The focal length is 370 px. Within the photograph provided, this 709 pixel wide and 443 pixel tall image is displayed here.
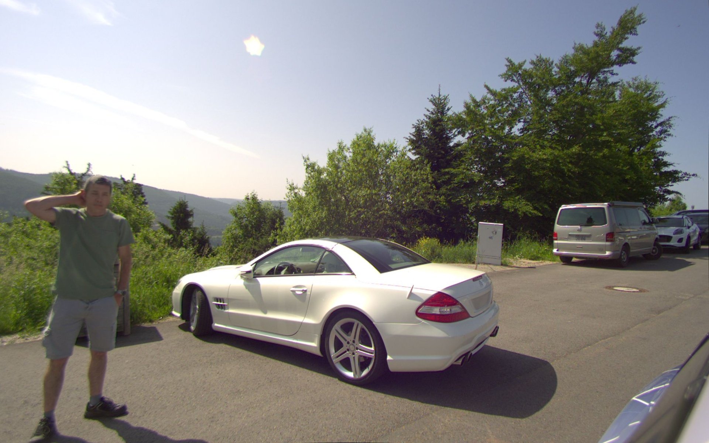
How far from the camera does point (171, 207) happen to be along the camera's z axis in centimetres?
3318

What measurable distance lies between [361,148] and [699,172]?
21702mm

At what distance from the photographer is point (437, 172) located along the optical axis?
59.3 feet

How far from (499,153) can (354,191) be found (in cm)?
918

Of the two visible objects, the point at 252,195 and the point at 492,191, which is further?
the point at 252,195

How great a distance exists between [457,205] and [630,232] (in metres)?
8.90

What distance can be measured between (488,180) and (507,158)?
2.44 metres

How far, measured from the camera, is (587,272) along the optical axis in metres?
10.4

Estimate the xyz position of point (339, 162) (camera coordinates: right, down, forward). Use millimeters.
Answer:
(-544, -2743, 19120)

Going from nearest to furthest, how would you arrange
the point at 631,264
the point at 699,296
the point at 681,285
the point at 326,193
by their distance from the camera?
the point at 699,296 < the point at 681,285 < the point at 631,264 < the point at 326,193

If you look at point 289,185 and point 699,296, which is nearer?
point 699,296

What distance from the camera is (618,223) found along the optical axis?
1104 cm

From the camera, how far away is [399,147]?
18.7m

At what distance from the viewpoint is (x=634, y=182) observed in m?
20.7

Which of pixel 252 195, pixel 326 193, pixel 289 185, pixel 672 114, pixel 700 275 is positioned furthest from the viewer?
pixel 252 195

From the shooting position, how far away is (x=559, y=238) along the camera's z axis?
12121 mm

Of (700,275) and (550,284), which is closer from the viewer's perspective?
(550,284)

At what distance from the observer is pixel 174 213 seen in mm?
32536

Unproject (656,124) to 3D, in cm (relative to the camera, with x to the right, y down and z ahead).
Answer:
(1884, -547, 2249)

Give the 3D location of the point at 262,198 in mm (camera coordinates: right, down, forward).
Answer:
(-7083, -1487, 29704)

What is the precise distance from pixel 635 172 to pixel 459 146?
9.55 meters

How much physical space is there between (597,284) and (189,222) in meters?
33.4

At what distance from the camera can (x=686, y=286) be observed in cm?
788
